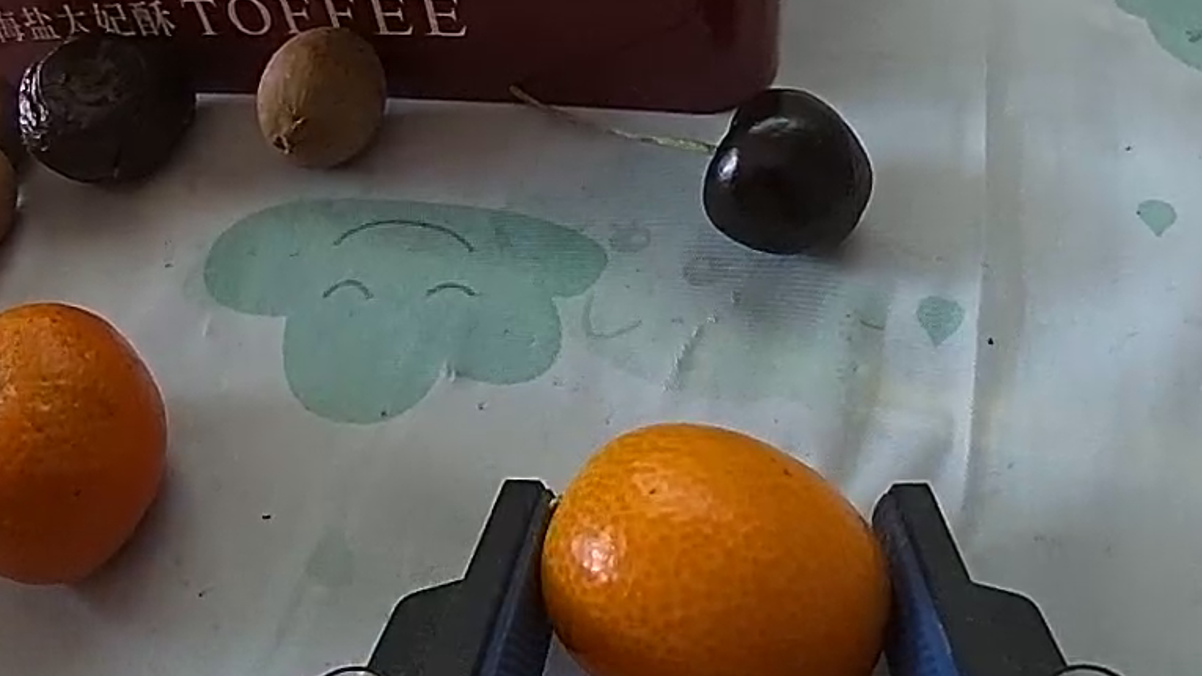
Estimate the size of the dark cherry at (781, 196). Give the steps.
Actual size ≈ 2.5 cm
Endpoints: (756, 247), (827, 105)
Apparent size = sqrt((827 - 756)^2 + (247 - 105)^2) = 159 px
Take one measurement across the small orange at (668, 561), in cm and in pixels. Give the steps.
Actual size ≈ 3.8 cm
Endpoints: (557, 509), (875, 659)
Apparent size = sqrt((875 - 557)^2 + (659 - 509)^2) = 352 px
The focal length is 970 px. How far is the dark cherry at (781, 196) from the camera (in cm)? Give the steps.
Depth = focal length * actual size / apparent size = 970 * 2.5 / 159 = 15.3 cm
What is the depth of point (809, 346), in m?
0.147
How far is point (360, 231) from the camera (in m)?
0.161
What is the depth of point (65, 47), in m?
0.159
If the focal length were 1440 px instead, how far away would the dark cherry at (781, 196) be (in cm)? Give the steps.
Depth = focal length * actual size / apparent size = 1440 * 2.5 / 159 = 22.6 cm
